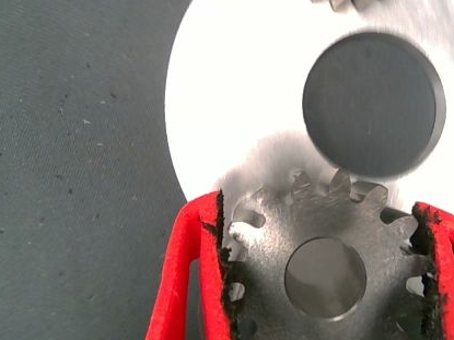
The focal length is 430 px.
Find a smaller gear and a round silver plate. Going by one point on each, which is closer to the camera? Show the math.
Smaller gear: at (325, 279), depth ~ 8.0 cm
Round silver plate: at (235, 94), depth ~ 14.0 cm
Depths: 8.0 < 14.0
Answer: smaller gear
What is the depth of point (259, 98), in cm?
14.1
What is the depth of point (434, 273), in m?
0.076
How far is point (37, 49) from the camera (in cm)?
13.8
